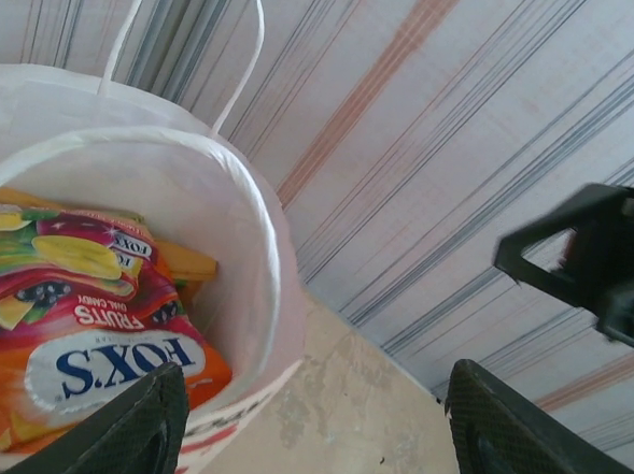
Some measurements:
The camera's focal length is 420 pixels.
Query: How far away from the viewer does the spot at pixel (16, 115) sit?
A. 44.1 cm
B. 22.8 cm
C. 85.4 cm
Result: B
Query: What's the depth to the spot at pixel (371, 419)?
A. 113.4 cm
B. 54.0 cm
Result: B
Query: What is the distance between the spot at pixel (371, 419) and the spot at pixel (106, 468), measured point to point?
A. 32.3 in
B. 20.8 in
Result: B
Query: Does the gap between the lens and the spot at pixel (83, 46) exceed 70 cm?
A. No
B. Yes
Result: A
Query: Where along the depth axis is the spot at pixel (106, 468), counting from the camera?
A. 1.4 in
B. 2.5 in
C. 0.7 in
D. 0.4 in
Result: B
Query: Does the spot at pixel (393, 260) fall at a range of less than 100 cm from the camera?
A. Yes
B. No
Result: A
